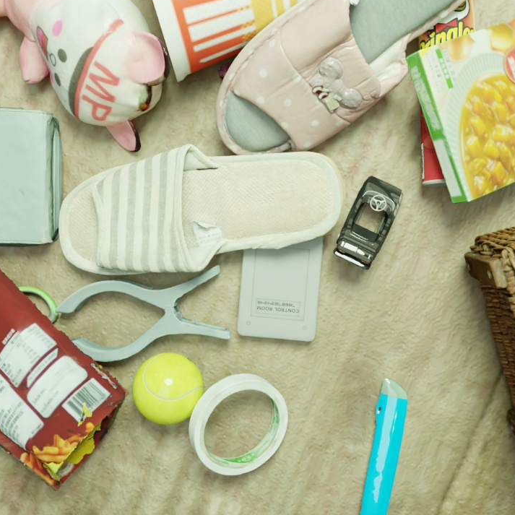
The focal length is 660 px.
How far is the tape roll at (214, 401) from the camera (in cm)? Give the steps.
Opposite edges: (238, 373), (238, 475)
Physical size parallel to the image plane ≈ 9.3 cm
Size in pixels = 475 - 373 = 102 px
Depth = focal length × physical size / size in pixels = 660 × 9.3 / 102 = 60.2 cm
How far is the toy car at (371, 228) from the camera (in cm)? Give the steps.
Opposite edges: (387, 183), (350, 262)
Physical size parallel to the image plane ≈ 8.0 cm
Size in pixels = √((387 - 350)² + (262 - 183)²) = 87 px
Depth = focal length × physical size / size in pixels = 660 × 8.0 / 87 = 60.7 cm
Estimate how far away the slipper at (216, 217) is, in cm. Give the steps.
Opposite edges: (59, 216), (343, 201)
Physical size parallel to the image plane ≈ 25.8 cm
Size in pixels = √((343 - 59)² + (216 - 201)²) = 284 px
Depth = focal length × physical size / size in pixels = 660 × 25.8 / 284 = 60.0 cm
